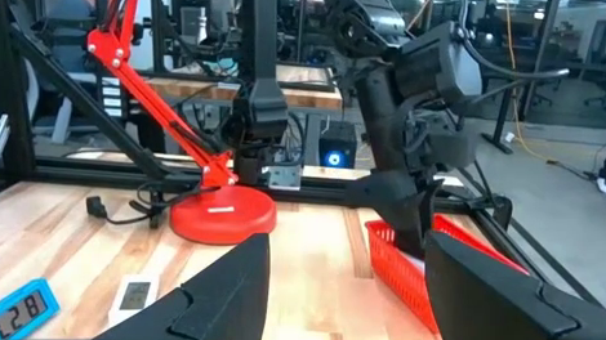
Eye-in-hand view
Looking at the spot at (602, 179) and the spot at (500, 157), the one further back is the spot at (500, 157).
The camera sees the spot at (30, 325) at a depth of 366 mm.
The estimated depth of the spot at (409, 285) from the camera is 436 mm.
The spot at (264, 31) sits 600 mm from the camera.
